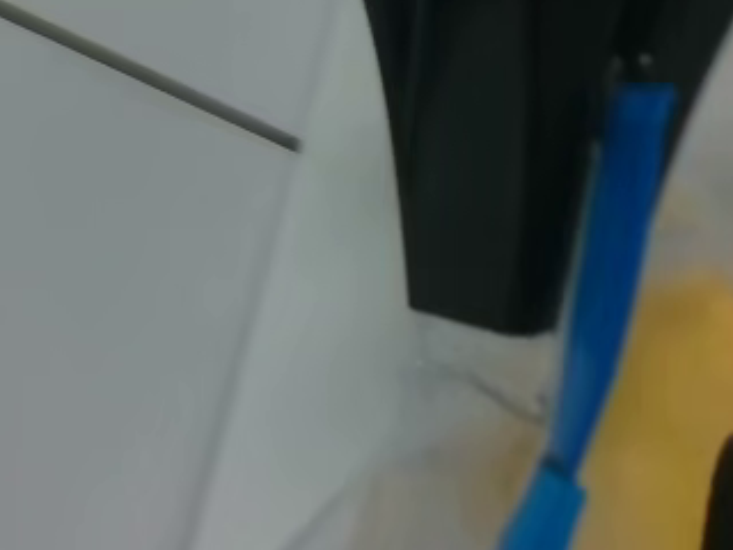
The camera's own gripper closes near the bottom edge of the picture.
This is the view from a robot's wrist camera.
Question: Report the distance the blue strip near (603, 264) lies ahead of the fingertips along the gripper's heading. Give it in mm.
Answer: approximately 46 mm

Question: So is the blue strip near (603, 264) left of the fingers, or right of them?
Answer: right

